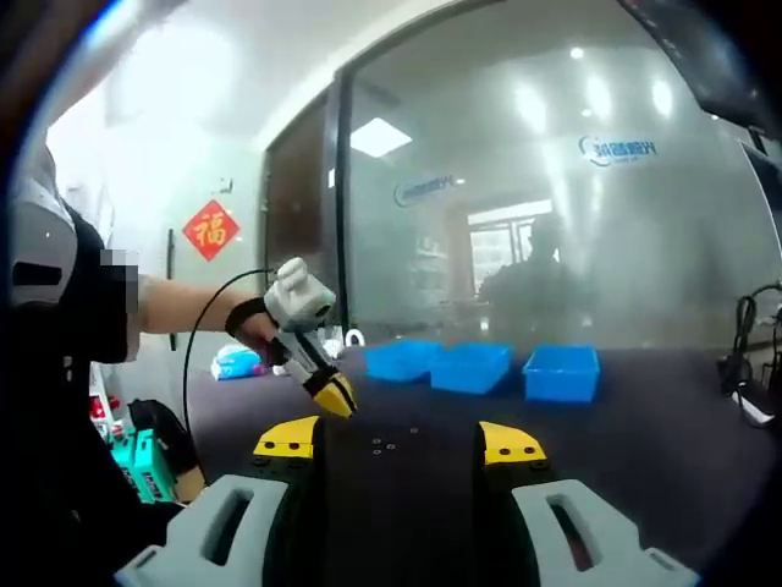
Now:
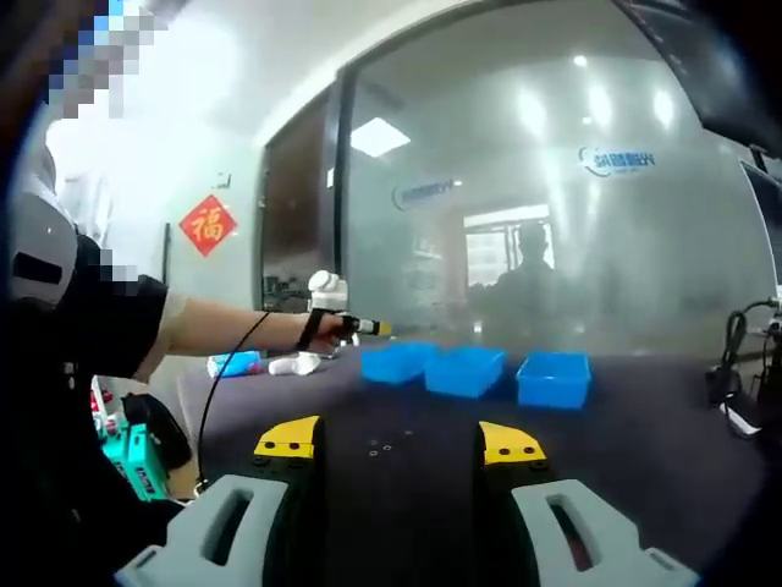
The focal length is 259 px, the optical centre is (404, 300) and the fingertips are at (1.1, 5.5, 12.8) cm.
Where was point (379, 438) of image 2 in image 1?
[383, 436]
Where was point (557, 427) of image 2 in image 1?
[566, 421]
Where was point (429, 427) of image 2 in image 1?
[434, 425]
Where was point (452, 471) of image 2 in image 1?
[454, 470]
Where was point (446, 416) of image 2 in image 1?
[452, 413]
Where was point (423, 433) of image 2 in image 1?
[427, 431]
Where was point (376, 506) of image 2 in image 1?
[378, 507]
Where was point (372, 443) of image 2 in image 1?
[375, 441]
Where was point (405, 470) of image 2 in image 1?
[407, 469]
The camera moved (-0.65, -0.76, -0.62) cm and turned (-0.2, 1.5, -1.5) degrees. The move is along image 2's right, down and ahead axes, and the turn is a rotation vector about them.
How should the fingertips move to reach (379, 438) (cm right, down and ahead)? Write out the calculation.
Same point in image 1: (383, 436)
Lens distortion: small
Corrected for the turn = (383, 436) rotated by (0.2, -1.5, 1.5) degrees = (373, 435)
Shift in x = 373 - 379 = -6 px, too small to triangulate
Estimated depth ≈ 30.0 cm
Right of the camera ≈ -3.2 cm
Down from the camera ≈ 17.7 cm
From the fingertips = (right, down, depth) - fingertips = (-3.2, 17.7, 30.0) - (1.1, 5.5, 12.8) = (-4.3, 12.2, 17.2) cm
If I closed now, would that point be between the fingertips? no
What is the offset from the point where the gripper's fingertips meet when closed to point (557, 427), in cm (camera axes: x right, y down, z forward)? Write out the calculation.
Same point in image 1: (566, 421)
Lens distortion: too large to triangulate
Estimated depth ≈ 27.0 cm
Right of the camera ≈ 20.3 cm
Down from the camera ≈ 16.8 cm
From the fingertips = (right, down, depth) - fingertips = (20.3, 16.8, 27.0) - (1.1, 5.5, 12.8) = (19.2, 11.3, 14.2) cm
If I closed now, would that point be between the fingertips? no
